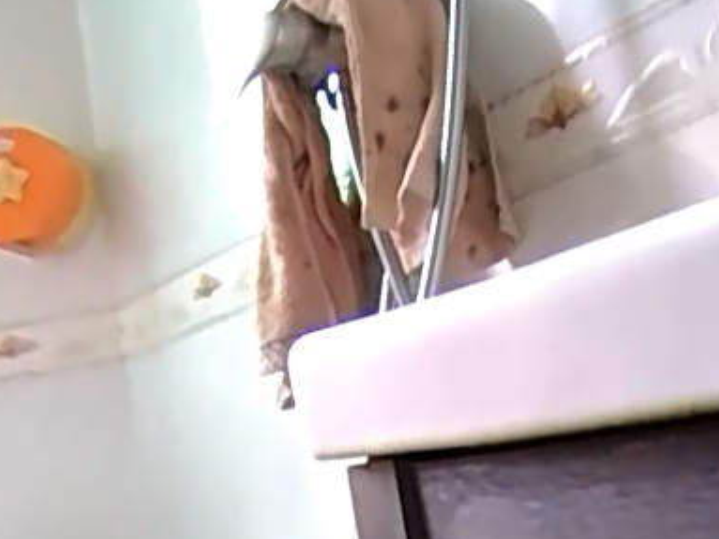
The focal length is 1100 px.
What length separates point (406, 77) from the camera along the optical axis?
773 millimetres

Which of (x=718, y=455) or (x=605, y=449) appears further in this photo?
(x=605, y=449)

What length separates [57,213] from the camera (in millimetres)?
1394

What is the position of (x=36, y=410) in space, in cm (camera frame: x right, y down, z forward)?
(-41.5, 18.2, 145.8)

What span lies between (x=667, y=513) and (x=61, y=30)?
1.310 m

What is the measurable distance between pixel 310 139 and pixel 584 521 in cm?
69.6

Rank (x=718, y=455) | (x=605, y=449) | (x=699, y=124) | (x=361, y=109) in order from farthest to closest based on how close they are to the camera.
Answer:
(x=361, y=109) → (x=699, y=124) → (x=605, y=449) → (x=718, y=455)

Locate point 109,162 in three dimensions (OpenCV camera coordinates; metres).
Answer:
(-0.319, -0.137, 1.445)

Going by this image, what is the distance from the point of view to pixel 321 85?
0.887m

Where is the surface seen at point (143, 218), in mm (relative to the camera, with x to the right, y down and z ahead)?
(-279, -66, 1457)

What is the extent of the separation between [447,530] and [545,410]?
0.072m

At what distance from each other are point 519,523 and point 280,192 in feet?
2.142

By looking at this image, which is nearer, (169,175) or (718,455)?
(718,455)

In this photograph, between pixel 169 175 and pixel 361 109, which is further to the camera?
pixel 169 175

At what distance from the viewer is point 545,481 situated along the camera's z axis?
277mm

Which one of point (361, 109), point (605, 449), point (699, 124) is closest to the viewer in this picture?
point (605, 449)

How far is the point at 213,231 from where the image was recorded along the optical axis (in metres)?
1.449

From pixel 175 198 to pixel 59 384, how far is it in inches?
10.97

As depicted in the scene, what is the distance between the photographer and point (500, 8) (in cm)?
101.6

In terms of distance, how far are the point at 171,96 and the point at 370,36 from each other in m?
0.693

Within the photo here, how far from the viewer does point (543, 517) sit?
0.277 metres

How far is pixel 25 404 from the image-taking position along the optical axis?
1464 mm

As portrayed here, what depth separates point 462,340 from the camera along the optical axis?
273 millimetres
